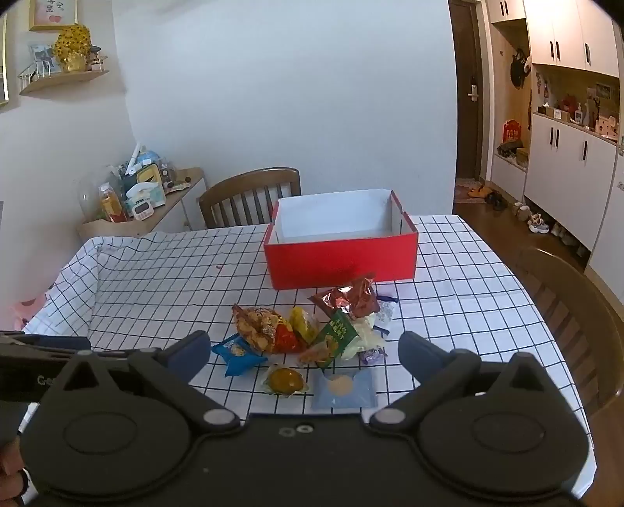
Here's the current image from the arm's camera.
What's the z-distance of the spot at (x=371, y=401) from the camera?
approximately 0.36 meters
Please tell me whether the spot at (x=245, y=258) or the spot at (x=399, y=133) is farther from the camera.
the spot at (x=399, y=133)
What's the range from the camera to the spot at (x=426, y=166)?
approximately 1.33 meters
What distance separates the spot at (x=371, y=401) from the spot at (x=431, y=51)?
approximately 1.42 meters
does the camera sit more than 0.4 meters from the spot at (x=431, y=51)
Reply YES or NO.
YES
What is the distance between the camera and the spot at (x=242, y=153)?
approximately 1.33 meters
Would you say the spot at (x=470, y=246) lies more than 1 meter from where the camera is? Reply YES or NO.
NO
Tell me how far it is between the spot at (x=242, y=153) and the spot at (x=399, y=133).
approximately 0.77 meters
